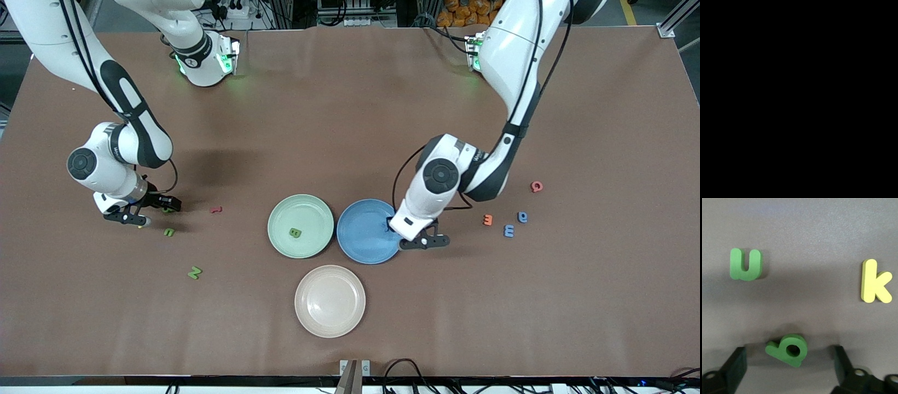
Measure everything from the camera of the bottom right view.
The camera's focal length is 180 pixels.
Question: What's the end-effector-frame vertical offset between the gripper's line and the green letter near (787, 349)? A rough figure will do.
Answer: up by 1cm

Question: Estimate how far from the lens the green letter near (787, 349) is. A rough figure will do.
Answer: 15cm

